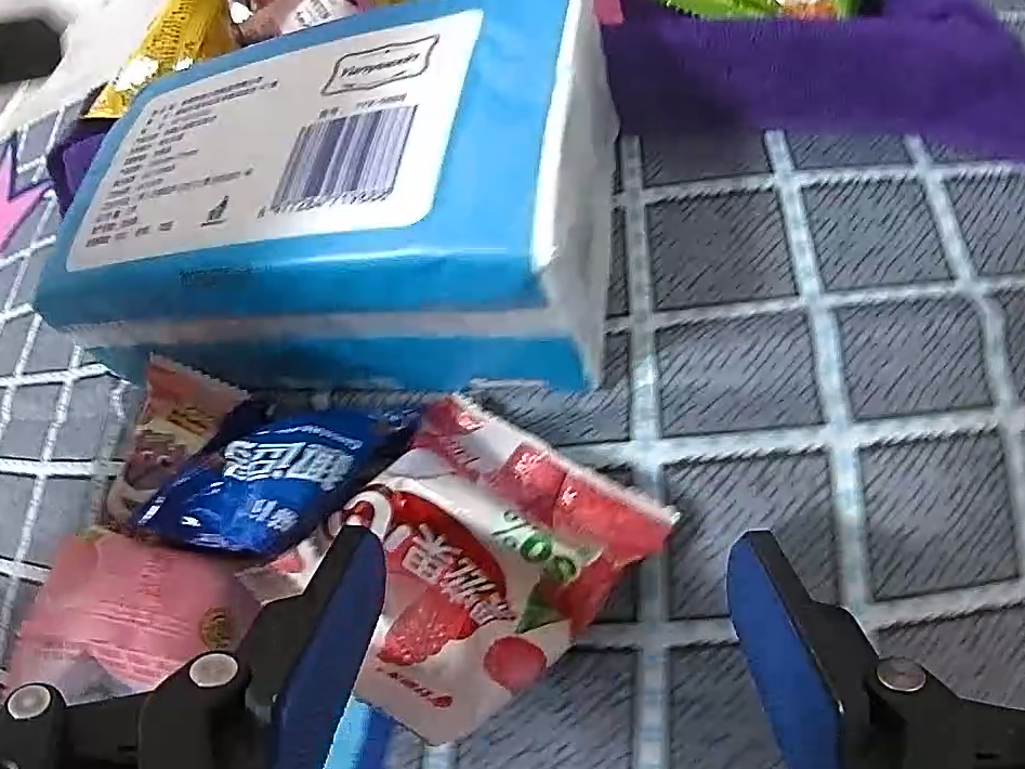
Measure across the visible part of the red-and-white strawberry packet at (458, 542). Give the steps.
Real size ~ 5.0 cm
Opposite edges: (386, 469), (564, 651)
Size in pixels = sqrt((564 - 386)**2 + (651 - 469)**2) = 255 px
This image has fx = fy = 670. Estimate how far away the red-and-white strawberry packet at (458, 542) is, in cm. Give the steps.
Distance from the camera = focal length * real size / size in pixels = 670 * 5.0 / 255 = 13.1 cm
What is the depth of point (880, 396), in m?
0.14
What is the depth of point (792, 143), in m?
0.17
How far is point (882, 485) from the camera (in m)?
0.13
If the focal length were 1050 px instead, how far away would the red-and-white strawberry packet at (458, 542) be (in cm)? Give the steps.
Distance from the camera = focal length * real size / size in pixels = 1050 * 5.0 / 255 = 20.6 cm
